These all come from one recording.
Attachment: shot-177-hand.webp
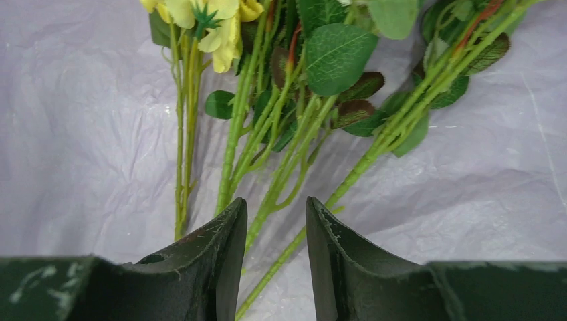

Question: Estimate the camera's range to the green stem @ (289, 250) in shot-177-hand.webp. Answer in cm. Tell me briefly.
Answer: I'd estimate 19.2 centimetres.

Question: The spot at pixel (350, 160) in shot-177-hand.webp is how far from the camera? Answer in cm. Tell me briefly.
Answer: Maybe 18.9 centimetres.

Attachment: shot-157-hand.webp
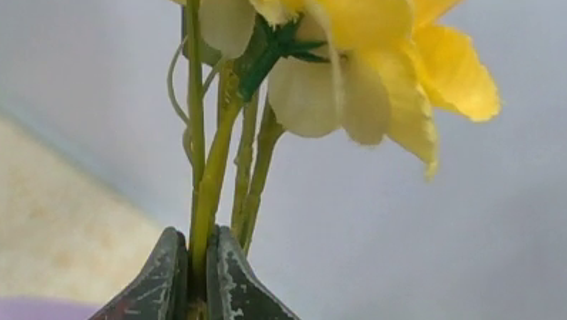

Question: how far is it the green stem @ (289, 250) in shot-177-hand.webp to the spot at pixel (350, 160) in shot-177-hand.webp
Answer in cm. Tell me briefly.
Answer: I get 7.2 centimetres.

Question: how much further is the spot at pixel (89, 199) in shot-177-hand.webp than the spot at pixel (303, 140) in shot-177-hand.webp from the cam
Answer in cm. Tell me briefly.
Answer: by 7.2 centimetres

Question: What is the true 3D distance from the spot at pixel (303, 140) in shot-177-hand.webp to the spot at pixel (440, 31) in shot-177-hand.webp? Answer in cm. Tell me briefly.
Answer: It comes to 10.0 centimetres.

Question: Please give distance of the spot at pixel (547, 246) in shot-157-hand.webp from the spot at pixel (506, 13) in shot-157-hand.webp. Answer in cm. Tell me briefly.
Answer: I'd say 19.5 centimetres.

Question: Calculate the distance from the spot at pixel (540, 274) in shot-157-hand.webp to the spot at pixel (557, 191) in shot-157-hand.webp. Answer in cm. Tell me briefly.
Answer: approx 7.8 centimetres

